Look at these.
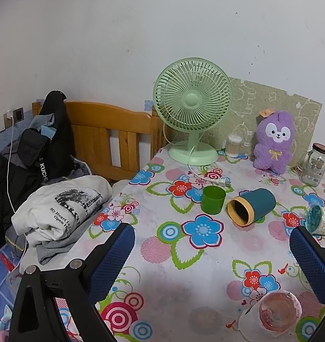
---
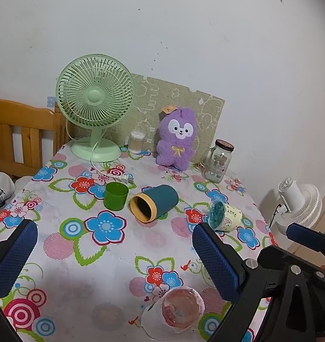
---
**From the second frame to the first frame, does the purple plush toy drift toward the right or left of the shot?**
right

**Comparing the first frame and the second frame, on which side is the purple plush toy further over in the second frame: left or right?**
left

